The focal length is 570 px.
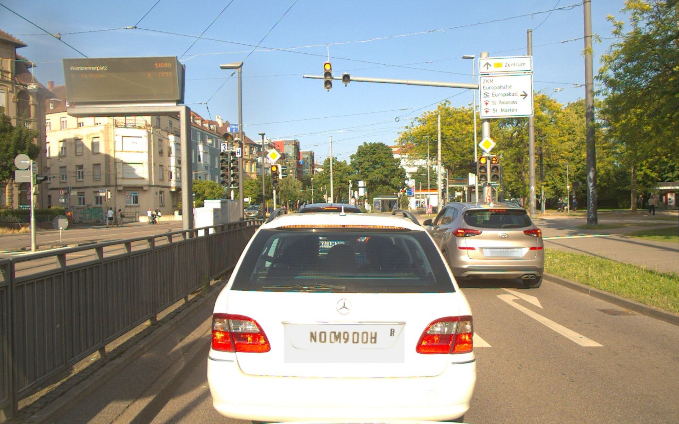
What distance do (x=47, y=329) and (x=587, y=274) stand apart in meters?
10.6

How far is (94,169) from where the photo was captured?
74542mm

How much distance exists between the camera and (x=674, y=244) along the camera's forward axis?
17037 mm

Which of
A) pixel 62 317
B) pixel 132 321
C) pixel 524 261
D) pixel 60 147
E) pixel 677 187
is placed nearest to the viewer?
pixel 62 317

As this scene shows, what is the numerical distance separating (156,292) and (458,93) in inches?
582

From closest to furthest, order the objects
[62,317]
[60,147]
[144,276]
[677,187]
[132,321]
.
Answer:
1. [62,317]
2. [132,321]
3. [144,276]
4. [677,187]
5. [60,147]

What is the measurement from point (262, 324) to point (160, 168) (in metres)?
79.6

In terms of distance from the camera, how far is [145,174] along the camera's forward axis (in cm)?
7437

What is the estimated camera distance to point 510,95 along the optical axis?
19.0 m

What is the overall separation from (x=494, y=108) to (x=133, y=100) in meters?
13.4

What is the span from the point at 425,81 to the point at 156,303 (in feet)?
47.9

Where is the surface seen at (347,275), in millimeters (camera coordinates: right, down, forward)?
(11, 370, 3328)

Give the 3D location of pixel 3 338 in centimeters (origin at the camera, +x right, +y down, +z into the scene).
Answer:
(-206, 75, 344)

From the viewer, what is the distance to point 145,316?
20.1 feet

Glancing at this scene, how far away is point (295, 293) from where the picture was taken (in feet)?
10.8

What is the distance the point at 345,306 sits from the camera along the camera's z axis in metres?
3.26

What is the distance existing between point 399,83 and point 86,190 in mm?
66382

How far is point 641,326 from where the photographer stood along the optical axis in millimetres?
7582

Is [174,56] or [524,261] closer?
[174,56]

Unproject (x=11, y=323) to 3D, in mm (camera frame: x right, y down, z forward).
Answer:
(-2056, 674, 3523)

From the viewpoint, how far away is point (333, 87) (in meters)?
19.0

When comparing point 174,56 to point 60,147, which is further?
point 60,147

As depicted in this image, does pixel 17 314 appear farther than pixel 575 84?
No
